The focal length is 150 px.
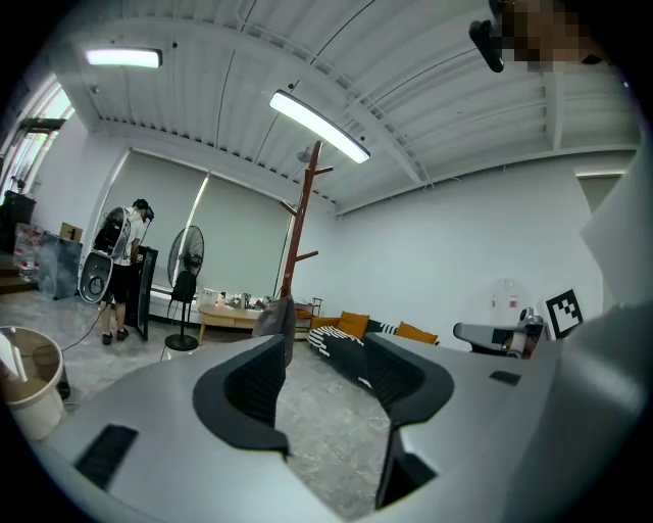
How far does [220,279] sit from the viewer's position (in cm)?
225.0

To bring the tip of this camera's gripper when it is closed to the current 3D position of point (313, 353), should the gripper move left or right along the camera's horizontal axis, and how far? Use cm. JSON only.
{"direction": "left", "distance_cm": 20.5}

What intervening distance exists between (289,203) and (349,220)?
51.07 inches

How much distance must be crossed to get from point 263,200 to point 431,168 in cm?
285.1

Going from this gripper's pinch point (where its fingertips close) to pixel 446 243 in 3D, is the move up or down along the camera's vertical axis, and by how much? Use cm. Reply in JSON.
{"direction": "up", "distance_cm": 27.8}

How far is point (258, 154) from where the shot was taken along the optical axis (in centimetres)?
210.8

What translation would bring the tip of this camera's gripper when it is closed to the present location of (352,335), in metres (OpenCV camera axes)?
(0.375, 1.060, 2.052)

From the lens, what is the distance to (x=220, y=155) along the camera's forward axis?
6.584ft

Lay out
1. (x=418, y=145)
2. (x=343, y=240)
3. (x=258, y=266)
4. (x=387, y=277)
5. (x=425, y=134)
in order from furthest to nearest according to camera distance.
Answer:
1. (x=343, y=240)
2. (x=258, y=266)
3. (x=387, y=277)
4. (x=418, y=145)
5. (x=425, y=134)

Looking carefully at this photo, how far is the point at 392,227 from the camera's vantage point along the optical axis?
7.731 ft

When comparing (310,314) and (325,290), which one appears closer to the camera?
(310,314)

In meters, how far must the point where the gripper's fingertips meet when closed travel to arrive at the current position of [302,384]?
1.688

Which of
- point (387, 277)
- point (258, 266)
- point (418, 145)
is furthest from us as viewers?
point (258, 266)

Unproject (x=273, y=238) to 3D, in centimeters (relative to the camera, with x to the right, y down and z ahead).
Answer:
(-100.8, -43.7, 282.2)

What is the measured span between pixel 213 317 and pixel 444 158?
3.602 meters

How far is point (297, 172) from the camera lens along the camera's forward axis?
2481mm

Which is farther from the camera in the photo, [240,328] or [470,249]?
[240,328]

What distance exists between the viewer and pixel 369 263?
254.8 centimetres

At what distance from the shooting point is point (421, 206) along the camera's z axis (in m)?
2.010

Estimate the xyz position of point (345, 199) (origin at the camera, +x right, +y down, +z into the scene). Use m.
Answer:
(0.393, -1.319, 3.139)

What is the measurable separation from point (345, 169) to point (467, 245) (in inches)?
80.34

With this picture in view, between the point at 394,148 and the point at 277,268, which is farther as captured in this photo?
the point at 277,268

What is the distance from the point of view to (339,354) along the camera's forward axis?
5.513 feet

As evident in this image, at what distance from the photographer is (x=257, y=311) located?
2.418 meters

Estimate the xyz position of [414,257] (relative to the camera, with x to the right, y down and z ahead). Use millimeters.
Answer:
(1209, -49, 1953)

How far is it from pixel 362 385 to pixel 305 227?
9.069 ft

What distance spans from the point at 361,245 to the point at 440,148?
1.941m
